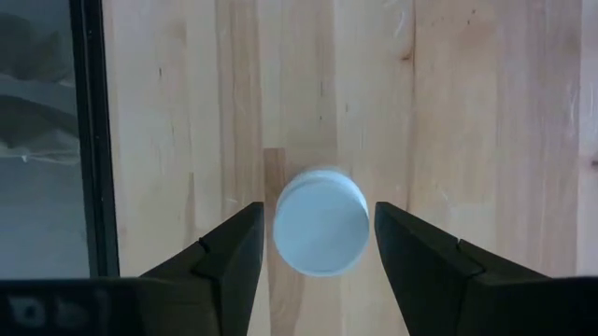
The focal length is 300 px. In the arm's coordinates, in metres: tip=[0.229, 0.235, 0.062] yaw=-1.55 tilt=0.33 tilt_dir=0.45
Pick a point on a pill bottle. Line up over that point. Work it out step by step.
Pill bottle: pixel (320, 221)
Where the gripper would land: (327, 220)
Error right in the picture: about -0.002 m
Error up in the picture: about 0.001 m
Picture right, in the arm's axes = (cos(yaw), sin(yaw)) = (cos(-1.55), sin(-1.55)) = (0.021, -1.000)
Picture up, in the arm's axes = (-sin(yaw), cos(yaw)) = (1.000, 0.021)
Move = error right * picture right + error up * picture up = -0.002 * (0.021, -1.000) + 0.001 * (1.000, 0.021) = (0.001, 0.002) m
Target = tip + move = (0.229, 0.235) + (0.001, 0.002) = (0.230, 0.237) m
Length of the move = sqrt(0.001^2 + 0.002^2) = 0.002 m
Lined up already (within 0.02 m)? 0.002 < 0.02, so yes
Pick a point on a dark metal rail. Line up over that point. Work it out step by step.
Dark metal rail: pixel (91, 140)
Where the gripper would land: (327, 220)
Error right in the picture: about -0.149 m
Error up in the picture: about 0.032 m
Picture right, in the arm's axes = (cos(yaw), sin(yaw)) = (cos(-1.55), sin(-1.55)) = (0.021, -1.000)
Picture up, in the arm's axes = (-sin(yaw), cos(yaw)) = (1.000, 0.021)
Move = error right * picture right + error up * picture up = -0.149 * (0.021, -1.000) + 0.032 * (1.000, 0.021) = (0.029, 0.150) m
Target = tip + move = (0.229, 0.235) + (0.029, 0.150) = (0.258, 0.385) m
Length of the move = sqrt(0.029^2 + 0.150^2) = 0.153 m
Lined up already (within 0.02 m)? 0.153 >= 0.02, so no
